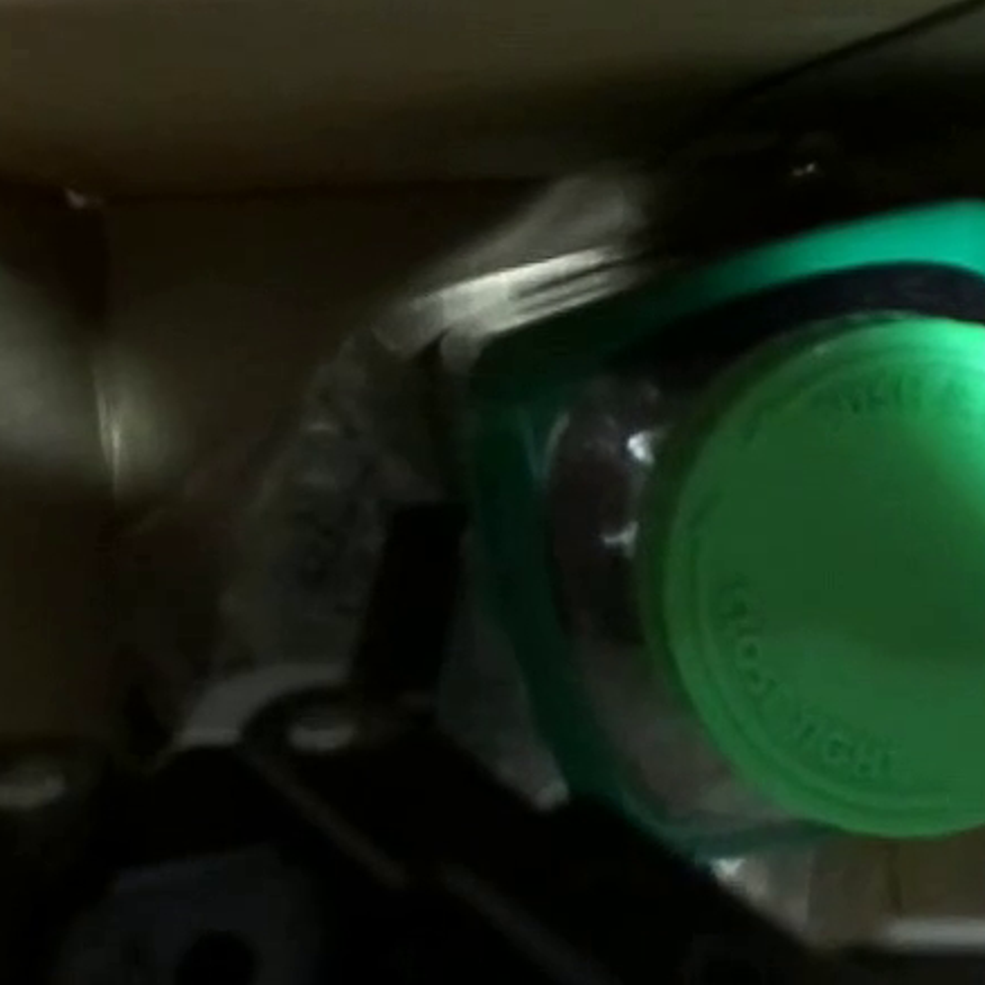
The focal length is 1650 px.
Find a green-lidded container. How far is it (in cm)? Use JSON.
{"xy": [821, 549], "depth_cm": 18.1}
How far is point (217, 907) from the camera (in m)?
0.11
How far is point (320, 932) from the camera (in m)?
0.12
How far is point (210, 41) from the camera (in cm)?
15.4
